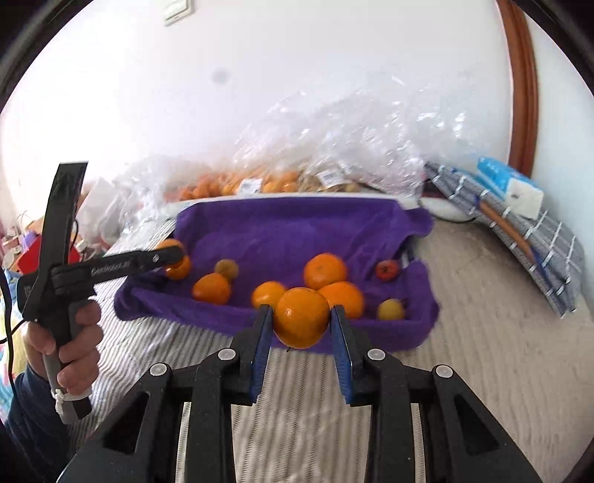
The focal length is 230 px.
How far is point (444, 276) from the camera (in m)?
0.229
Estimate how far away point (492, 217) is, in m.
0.230
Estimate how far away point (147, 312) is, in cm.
22.7
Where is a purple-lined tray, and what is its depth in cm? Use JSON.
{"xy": [271, 237], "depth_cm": 31.5}
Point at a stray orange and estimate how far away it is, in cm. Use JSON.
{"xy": [343, 294], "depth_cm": 17.9}
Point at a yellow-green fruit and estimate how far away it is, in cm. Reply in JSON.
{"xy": [390, 309], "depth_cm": 18.1}
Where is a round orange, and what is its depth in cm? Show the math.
Position in the image: (325, 269)
Edge pixels: (303, 277), (344, 263)
Apparent size = √((344 − 303)² + (277 − 263)²) = 43 px
Actual size ≈ 4.2 cm
Depth = focal length × actual size / apparent size = 230 × 4.2 / 43 = 22.5 cm
